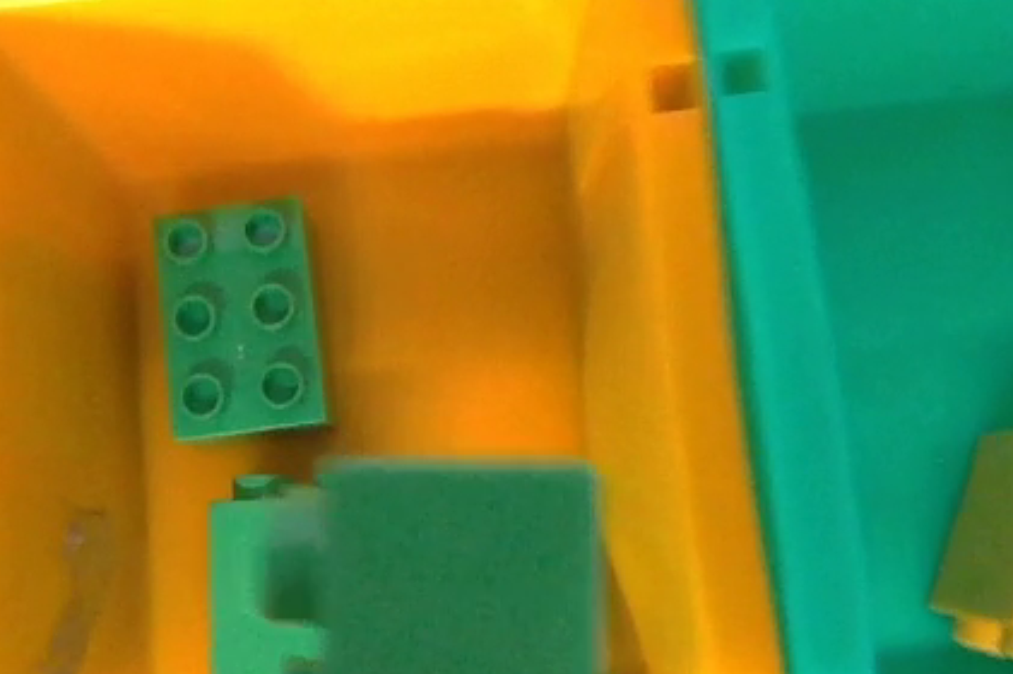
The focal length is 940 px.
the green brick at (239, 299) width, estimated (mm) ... 30
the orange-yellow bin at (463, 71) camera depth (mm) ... 174
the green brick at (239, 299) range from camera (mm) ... 192
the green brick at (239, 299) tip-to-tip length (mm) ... 47
